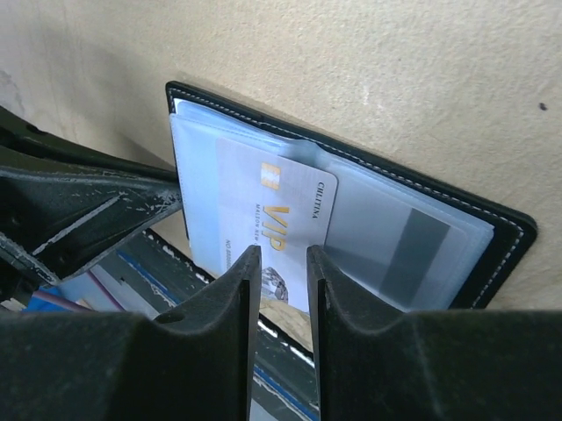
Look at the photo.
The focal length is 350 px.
[request] Compute the norm of the vector from the half-seated card seen at (x=272, y=203) to the point at (x=212, y=303). A rough figure will do.
[reply] 7 cm.
[request] Where along the depth axis is the half-seated card seen at (x=272, y=203), counting from the camera? A rough figure will do.
[reply] 15 cm.
[request] How far into the scene is the point at (x=302, y=28), counting from the camera? A rough figure will do.
[reply] 11 cm.
[request] In this image, is the point at (x=471, y=218) over 15 cm away from the camera?
[reply] No.
[request] Tell me the distance from the viewpoint to the point at (x=212, y=303). A rough figure will do.
[reply] 8 cm.
[request] Camera-to-point at (x=1, y=213) range? A rough figure will do.
[reply] 15 cm.
[request] Camera-wise, the point at (x=25, y=287) or the point at (x=270, y=18), which is closer?
[reply] The point at (x=270, y=18).
